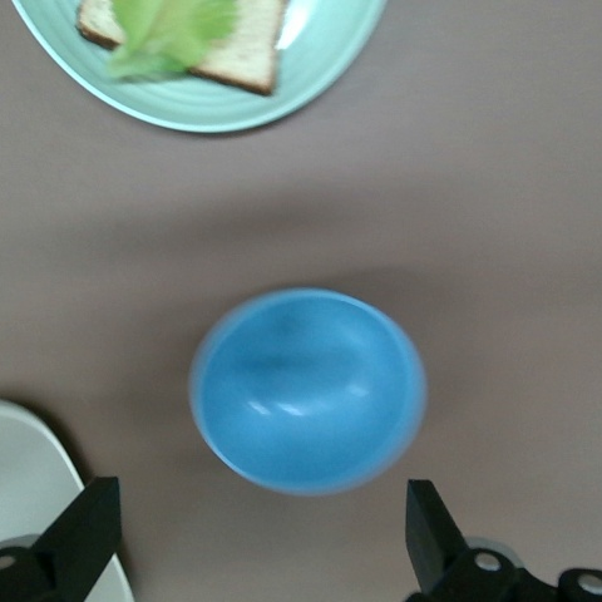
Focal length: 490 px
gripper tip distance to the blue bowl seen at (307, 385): 6.7 inches
